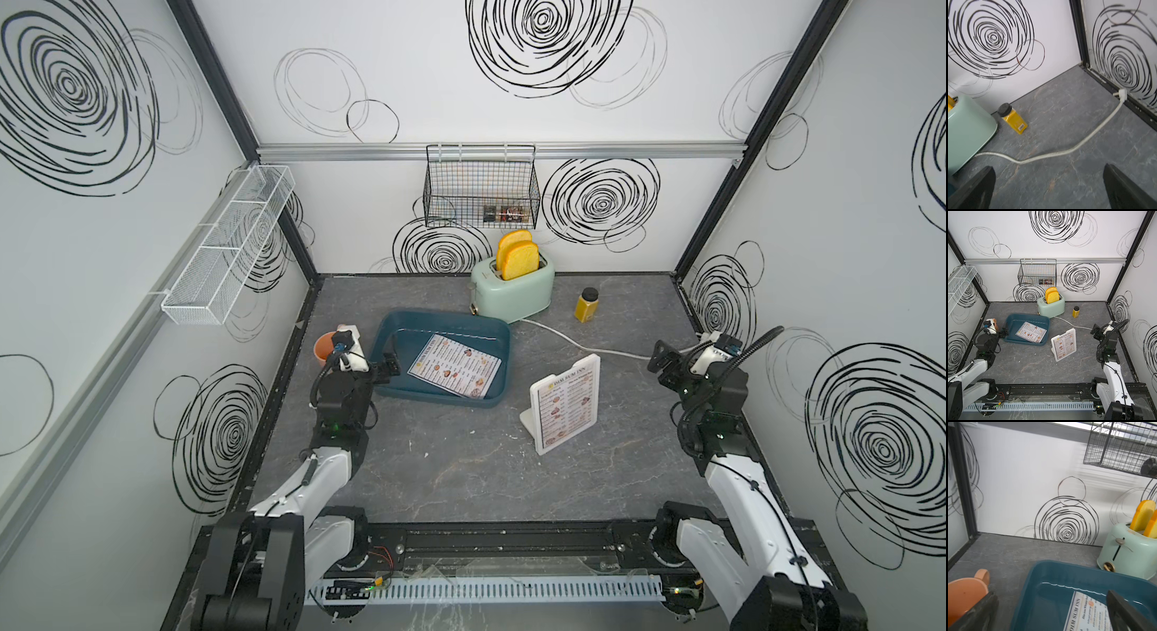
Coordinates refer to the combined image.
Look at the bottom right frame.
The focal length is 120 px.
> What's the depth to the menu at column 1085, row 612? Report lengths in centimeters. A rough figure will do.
Roughly 28cm.
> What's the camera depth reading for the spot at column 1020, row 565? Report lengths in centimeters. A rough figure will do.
Roughly 38cm.
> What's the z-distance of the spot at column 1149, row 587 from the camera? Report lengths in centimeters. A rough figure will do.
Roughly 32cm.
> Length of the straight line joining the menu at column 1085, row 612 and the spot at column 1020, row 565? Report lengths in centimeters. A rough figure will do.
Roughly 22cm.
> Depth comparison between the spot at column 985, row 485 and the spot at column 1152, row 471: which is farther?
The spot at column 985, row 485.
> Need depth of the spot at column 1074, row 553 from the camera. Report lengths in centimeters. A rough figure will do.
Roughly 48cm.
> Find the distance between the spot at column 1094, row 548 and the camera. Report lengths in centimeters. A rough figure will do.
Roughly 54cm.
